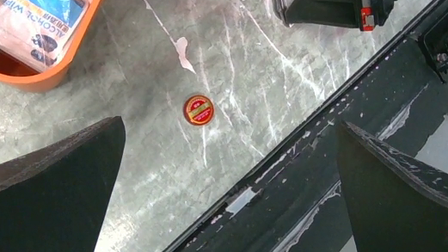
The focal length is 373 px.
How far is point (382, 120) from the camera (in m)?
0.417
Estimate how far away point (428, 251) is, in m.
0.075
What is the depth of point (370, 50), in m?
0.420
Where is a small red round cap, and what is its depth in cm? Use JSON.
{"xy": [198, 109], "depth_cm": 31.7}
